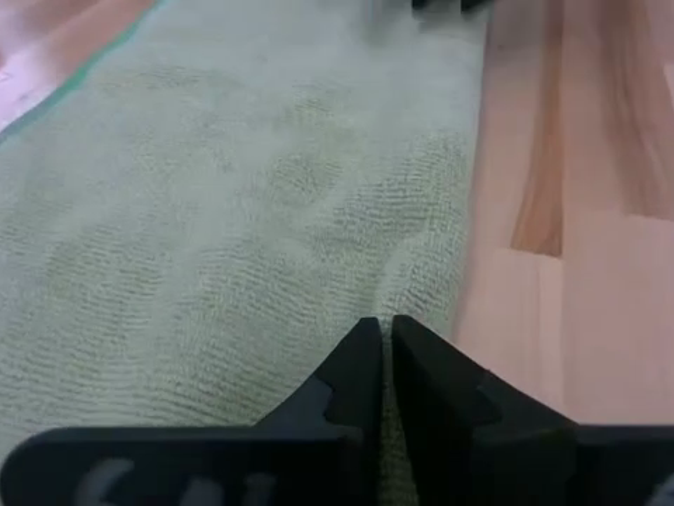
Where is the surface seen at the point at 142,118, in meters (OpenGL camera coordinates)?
(-0.080, 0.055, -0.189)

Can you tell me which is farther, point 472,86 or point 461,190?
point 472,86

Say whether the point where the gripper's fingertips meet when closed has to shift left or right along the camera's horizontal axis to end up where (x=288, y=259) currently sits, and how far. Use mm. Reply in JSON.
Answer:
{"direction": "left", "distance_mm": 25}

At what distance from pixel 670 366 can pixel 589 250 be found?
0.131 ft

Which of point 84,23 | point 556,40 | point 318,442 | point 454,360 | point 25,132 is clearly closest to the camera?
point 318,442

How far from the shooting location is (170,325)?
0.12m

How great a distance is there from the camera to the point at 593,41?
23.0cm

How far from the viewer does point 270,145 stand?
173 mm

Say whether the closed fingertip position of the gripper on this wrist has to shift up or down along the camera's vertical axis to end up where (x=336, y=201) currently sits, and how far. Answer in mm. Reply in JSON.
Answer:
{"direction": "up", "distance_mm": 37}

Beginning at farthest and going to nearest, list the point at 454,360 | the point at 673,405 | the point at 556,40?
the point at 556,40, the point at 673,405, the point at 454,360

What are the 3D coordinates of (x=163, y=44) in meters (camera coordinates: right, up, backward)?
(-0.087, 0.105, -0.229)

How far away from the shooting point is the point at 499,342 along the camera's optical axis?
0.394ft

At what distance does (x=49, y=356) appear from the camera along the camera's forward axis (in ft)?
0.39

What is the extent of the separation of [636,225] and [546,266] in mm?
38

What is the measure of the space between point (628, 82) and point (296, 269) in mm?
180

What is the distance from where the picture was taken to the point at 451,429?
64 millimetres

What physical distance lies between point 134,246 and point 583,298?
13.6 centimetres

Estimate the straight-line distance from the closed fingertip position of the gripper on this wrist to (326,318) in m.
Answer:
0.02

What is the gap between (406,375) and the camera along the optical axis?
0.285 ft

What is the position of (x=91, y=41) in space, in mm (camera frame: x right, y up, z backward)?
(-131, 113, -244)

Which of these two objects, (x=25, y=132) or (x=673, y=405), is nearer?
(x=673, y=405)

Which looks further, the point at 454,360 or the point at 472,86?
the point at 472,86

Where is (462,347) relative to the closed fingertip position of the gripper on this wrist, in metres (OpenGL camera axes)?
(0.022, -0.005, -0.010)

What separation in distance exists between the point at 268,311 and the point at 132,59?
0.543ft

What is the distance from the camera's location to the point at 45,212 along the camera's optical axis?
0.15 meters

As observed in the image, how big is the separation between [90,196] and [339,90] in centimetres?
10.6

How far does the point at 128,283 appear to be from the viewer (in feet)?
0.44
